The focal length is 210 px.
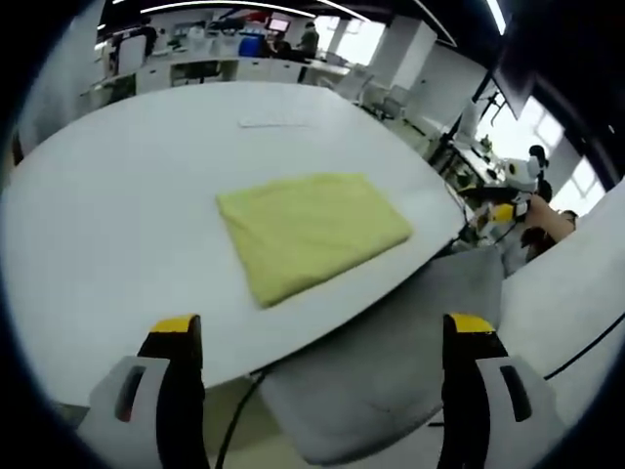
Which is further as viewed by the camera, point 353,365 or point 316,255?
point 316,255

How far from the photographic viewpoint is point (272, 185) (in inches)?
16.09

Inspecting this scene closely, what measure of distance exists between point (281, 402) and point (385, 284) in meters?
0.26

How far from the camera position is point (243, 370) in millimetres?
199

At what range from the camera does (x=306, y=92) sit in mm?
960

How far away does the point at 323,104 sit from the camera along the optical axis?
88.8 cm

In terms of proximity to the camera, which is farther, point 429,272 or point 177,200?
point 429,272

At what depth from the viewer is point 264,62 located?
1.71 meters

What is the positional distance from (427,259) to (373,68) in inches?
187.01

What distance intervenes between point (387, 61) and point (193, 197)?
15.419ft

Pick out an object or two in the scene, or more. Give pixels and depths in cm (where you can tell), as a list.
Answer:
- grey chair (391, 362): 25.6 cm
- thin pale strip (278, 122): 60.9 cm
- yellow garment (312, 230): 36.2 cm
- white table (117, 195)

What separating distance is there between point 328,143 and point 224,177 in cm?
35.6

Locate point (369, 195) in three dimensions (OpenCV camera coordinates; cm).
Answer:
(11.6, -8.3, 48.1)

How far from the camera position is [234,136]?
490 millimetres

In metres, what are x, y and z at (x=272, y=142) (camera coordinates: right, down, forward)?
(-0.131, -0.242, 0.520)

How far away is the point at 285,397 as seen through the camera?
0.638 ft

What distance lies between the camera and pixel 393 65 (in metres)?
3.02

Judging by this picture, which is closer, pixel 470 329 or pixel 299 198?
pixel 470 329
